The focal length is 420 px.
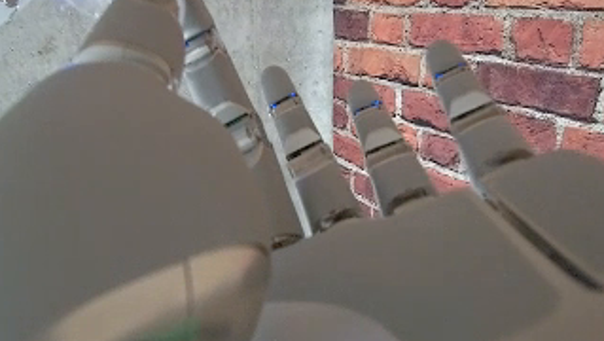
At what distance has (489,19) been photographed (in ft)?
2.177

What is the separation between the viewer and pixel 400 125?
864 mm

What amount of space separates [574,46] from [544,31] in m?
0.045

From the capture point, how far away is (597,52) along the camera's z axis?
563mm

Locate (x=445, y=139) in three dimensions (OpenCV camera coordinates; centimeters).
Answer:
(26.1, -5.7, 78.4)

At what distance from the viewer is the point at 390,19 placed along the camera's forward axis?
0.815 m

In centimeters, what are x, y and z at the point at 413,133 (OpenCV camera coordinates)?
(21.7, -7.1, 84.0)

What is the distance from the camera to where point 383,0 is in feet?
2.685

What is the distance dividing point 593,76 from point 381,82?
37.8 centimetres

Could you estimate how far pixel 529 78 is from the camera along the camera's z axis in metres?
0.640

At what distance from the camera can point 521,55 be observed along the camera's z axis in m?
0.639

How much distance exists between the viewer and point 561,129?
2.048 feet

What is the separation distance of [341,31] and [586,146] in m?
0.515

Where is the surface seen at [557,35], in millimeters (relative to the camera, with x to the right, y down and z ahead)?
(357, -178, 594)

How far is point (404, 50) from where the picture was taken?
809mm
